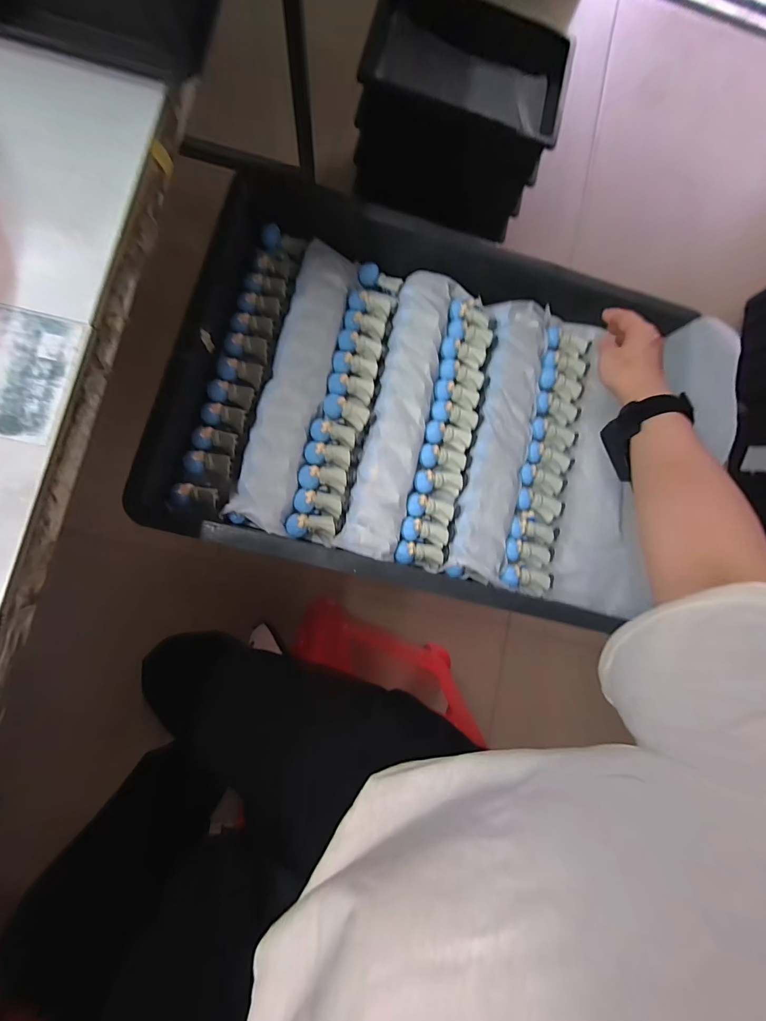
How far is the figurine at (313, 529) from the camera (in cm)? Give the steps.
Edges: (286, 521), (336, 533)
Actual size: about 5.9 cm
Size in the image = sqrt((336 - 286)^2 + (533 - 521)^2) = 51 px
Focal length: about 370 px
Distance = focal length * actual size / size in the image = 370 * 5.9 / 51 = 42.8 cm
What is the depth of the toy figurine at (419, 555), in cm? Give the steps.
Edges: (394, 552), (444, 556)
Actual size: about 5.8 cm
Size in the image = sqrt((444 - 394)^2 + (556 - 552)^2) = 50 px
Distance = focal length * actual size / size in the image = 370 * 5.8 / 50 = 42.9 cm
